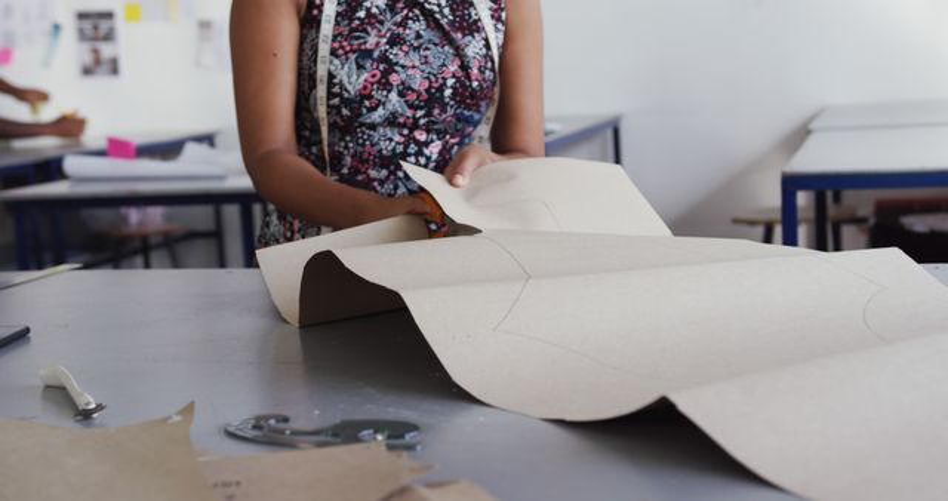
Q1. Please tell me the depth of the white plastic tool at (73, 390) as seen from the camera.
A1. 1.99 metres

